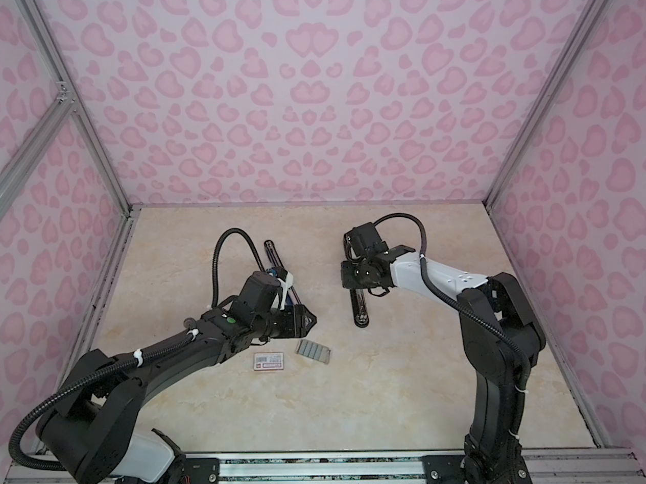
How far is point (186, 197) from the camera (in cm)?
124.0
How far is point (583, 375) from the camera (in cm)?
90.9
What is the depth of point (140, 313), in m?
0.993
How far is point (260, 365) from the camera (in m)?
0.887
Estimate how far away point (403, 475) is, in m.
0.763
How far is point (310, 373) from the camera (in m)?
0.888
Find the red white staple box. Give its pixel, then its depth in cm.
(262, 361), 88.8 cm
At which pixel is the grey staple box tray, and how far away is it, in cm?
(313, 350), 91.8 cm
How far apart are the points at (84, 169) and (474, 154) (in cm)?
111.4
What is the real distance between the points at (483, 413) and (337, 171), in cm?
75.5
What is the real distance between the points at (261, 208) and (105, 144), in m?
0.485
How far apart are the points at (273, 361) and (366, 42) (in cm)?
77.7
